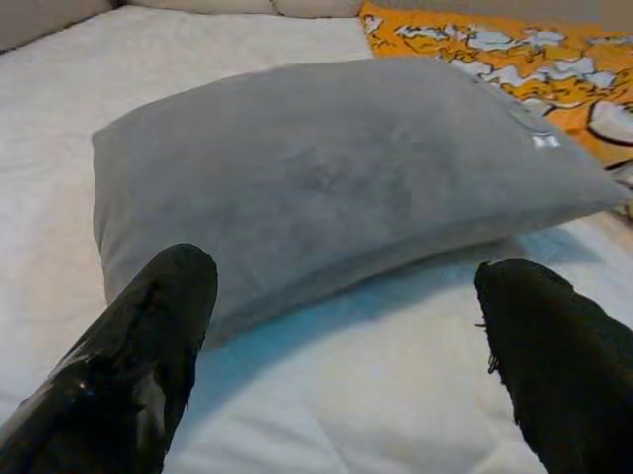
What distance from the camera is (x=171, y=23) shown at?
96.7 cm

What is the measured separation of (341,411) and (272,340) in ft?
0.231

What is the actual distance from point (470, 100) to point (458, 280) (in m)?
0.149

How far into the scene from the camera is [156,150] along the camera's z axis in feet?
0.908

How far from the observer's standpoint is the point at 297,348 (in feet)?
0.969

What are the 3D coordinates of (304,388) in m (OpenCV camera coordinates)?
(-0.009, 0.108, 0.277)

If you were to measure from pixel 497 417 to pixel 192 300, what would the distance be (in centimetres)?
26.5

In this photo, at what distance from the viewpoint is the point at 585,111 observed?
0.468 meters

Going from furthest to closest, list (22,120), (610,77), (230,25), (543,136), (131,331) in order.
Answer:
(230,25) → (610,77) → (22,120) → (543,136) → (131,331)

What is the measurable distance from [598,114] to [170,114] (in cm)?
45.9

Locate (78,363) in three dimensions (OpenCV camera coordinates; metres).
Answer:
(-0.034, 0.019, 0.057)

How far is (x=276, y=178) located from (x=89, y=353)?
189 millimetres

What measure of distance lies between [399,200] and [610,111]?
0.364 meters

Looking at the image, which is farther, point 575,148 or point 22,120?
point 22,120

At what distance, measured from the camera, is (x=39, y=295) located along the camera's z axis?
1.074 feet

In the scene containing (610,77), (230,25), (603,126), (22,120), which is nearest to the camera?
(603,126)

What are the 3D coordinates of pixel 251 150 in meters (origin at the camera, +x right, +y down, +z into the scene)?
(-0.041, -0.052, 0.253)

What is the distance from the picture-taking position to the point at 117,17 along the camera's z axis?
0.981m

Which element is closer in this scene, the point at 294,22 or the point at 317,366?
the point at 317,366

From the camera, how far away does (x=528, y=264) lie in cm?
9.4

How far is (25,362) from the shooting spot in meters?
0.288

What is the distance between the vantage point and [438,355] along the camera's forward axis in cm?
29.6

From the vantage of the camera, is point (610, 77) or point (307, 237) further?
point (610, 77)
